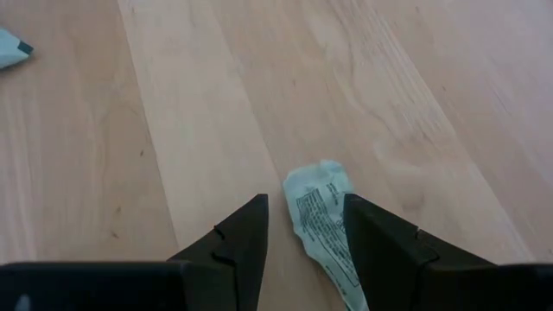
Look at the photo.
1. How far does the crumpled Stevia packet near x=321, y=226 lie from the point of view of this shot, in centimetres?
Roughly 11.4 cm from the viewpoint.
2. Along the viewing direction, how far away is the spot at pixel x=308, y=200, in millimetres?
The depth is 116 mm.
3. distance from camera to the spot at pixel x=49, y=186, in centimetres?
Depth: 10.9 cm.
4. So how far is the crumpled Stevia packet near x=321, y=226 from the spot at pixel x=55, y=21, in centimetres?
Estimated: 16.1 cm.
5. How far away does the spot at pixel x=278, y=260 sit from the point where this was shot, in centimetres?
It's about 10.9 cm away.
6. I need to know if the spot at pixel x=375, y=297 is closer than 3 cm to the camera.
No.
